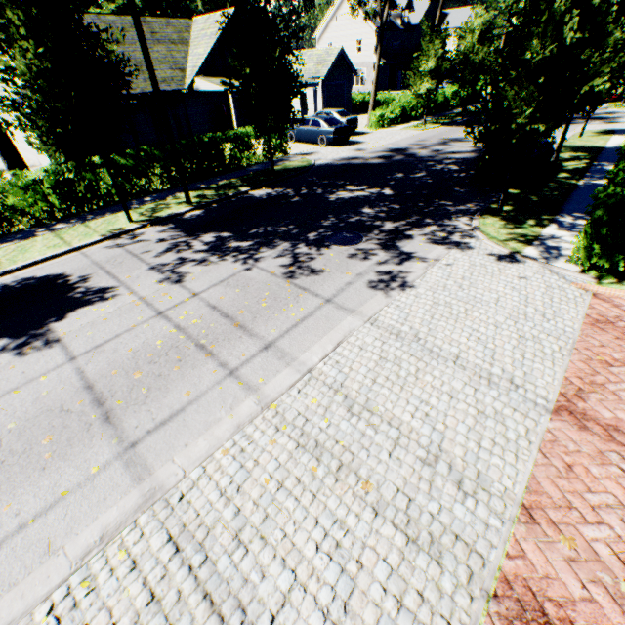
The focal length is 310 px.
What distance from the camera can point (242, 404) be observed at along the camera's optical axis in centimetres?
494

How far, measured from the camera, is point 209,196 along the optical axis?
1326 centimetres

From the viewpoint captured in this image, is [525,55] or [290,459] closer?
[290,459]

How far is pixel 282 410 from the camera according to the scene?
4.82 m

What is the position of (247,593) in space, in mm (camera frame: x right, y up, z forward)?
(-649, -2808, 3125)

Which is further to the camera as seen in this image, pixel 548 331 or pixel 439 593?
pixel 548 331

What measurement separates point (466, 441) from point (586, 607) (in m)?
1.74

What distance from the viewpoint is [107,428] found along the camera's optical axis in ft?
15.5

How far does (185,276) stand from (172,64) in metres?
23.2

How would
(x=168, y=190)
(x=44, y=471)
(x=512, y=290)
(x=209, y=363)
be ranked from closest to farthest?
(x=44, y=471)
(x=209, y=363)
(x=512, y=290)
(x=168, y=190)

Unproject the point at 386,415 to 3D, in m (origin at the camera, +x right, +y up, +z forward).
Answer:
(1.09, -1.52, 4.62)

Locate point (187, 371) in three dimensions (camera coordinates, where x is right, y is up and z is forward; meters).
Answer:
(-2.23, -1.05, 5.56)

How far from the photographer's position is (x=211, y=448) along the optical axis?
4.38 m

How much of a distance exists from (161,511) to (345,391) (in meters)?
2.89

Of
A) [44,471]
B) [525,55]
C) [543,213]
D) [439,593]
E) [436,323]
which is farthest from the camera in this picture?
[543,213]

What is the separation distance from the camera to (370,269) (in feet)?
26.4

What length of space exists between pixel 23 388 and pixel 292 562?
215 inches

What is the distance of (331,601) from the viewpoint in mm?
3062

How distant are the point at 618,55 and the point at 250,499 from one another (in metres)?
12.2

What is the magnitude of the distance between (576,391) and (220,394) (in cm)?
562

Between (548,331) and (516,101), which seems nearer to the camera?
(548,331)

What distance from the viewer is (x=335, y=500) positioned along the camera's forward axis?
12.3ft

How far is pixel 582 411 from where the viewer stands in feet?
14.9
